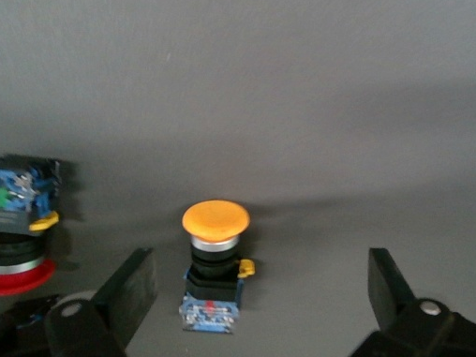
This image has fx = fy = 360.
Edge to edge, how wide is the yellow button near (x=216, y=220)?
[A] 4.0 cm
[B] 6.7 cm
[C] 2.4 cm
[D] 11.3 cm
[A] 4.0 cm

